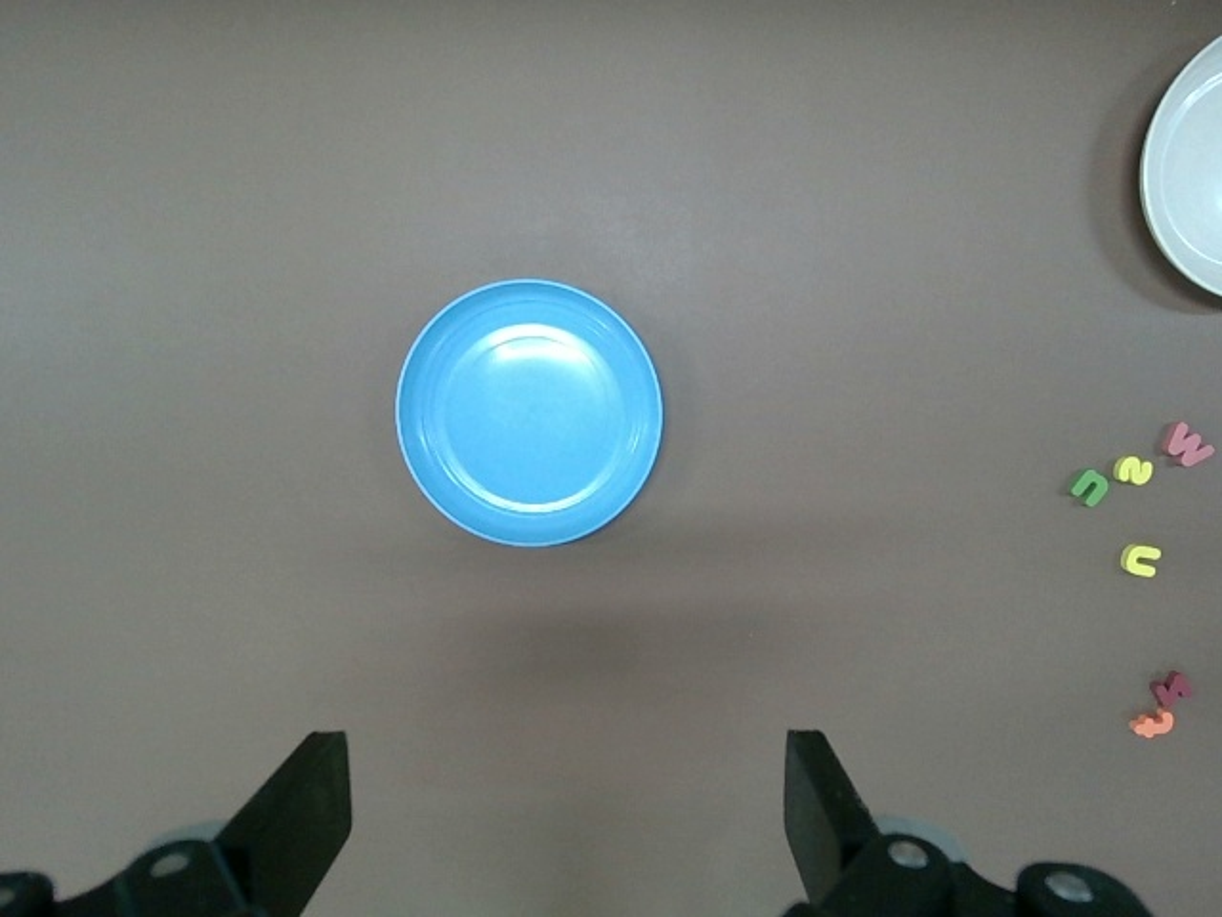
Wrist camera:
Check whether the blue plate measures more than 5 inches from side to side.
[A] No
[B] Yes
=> [B] Yes
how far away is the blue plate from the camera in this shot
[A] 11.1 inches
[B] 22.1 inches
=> [B] 22.1 inches
